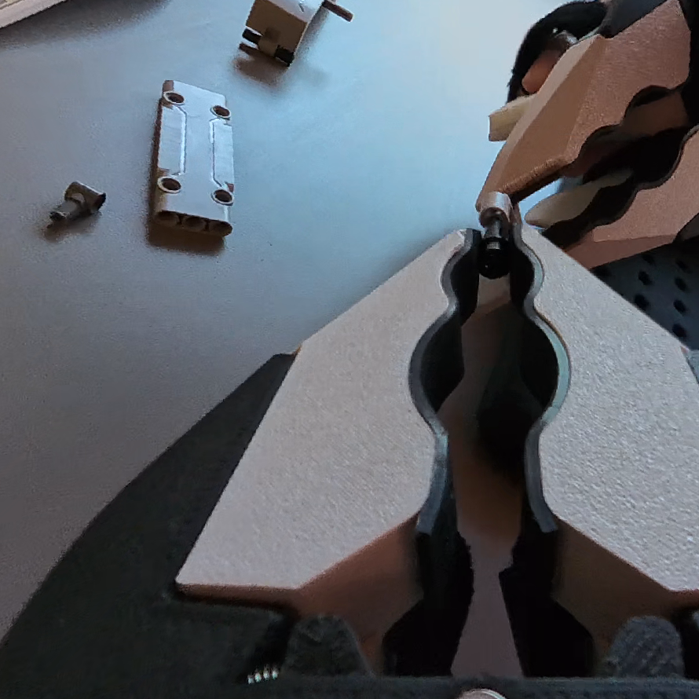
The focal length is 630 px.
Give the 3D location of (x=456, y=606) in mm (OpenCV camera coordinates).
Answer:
(31, 69, 177)

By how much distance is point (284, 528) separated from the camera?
0.076 metres

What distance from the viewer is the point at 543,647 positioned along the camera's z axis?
0.174m

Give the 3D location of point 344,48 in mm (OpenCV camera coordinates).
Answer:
(-1, -166, 342)

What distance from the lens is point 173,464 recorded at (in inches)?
3.44

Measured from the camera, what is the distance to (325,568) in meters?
0.071

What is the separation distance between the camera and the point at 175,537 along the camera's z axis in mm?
78

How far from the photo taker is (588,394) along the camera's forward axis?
8.3 cm

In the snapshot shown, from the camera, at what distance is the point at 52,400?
174mm

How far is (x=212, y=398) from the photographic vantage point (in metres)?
0.189

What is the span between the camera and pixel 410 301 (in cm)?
10.7
